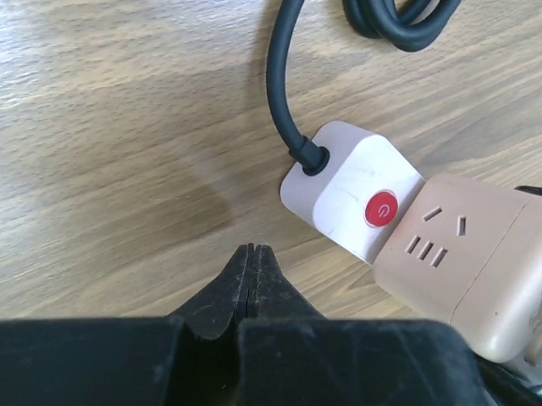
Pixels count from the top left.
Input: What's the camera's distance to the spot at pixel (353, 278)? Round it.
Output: It's about 9 in away.
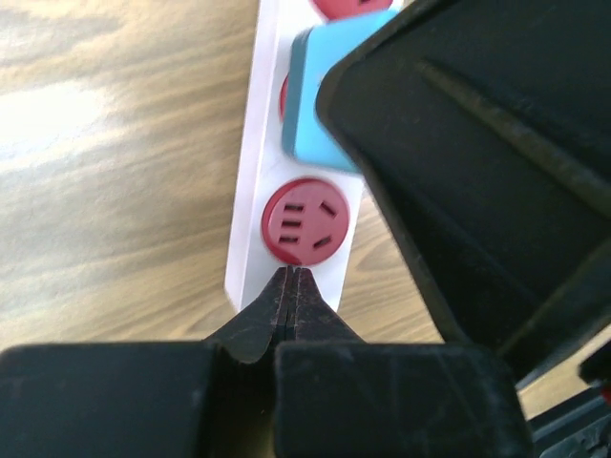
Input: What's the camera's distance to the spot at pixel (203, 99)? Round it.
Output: It's about 6 in away.
